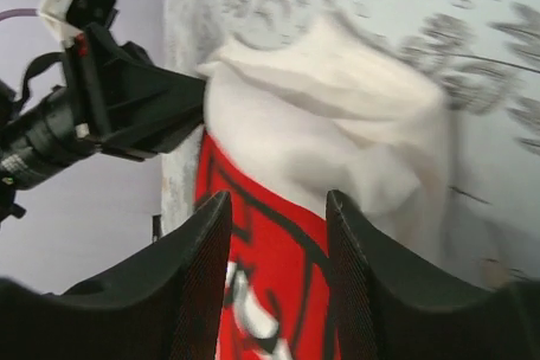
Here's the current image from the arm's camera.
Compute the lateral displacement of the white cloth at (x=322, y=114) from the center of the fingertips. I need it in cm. Estimate: 1.8 centimeters to the right.
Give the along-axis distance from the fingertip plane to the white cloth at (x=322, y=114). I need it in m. It's 0.049 meters.
